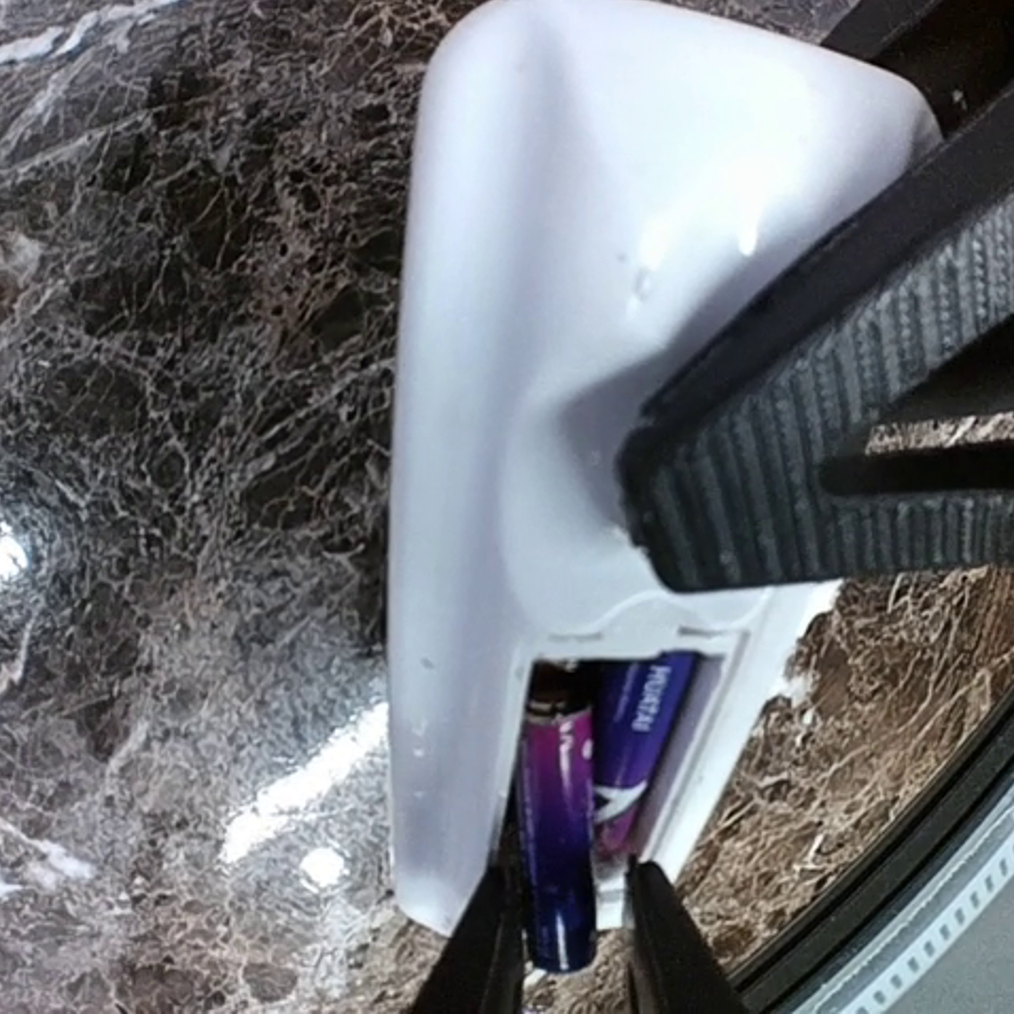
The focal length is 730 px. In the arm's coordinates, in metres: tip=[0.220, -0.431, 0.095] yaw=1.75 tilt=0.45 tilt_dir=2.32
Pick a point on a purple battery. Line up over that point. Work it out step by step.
Purple battery: at (643, 690)
Going straight down, the gripper lands at: (443, 687)
Error right in the picture ~ 0.005 m
Error up in the picture ~ 0.036 m
Picture right, in the arm's axes = (cos(yaw), sin(yaw)) = (cos(1.75), sin(1.75)) = (-0.178, 0.984)
Picture up, in the arm's axes = (-sin(yaw), cos(yaw)) = (-0.984, -0.178)
Move = error right * picture right + error up * picture up = 0.005 * (-0.178, 0.984) + 0.036 * (-0.984, -0.178) = (-0.036, -0.001) m
Goal = tip + move = (0.220, -0.431) + (-0.036, -0.001) = (0.184, -0.432) m
Distance to move = sqrt((-0.036)**2 + (-0.001)**2) = 0.036 m
Lined up before the move (within 0.02 m)? 0.036 >= 0.02, so no
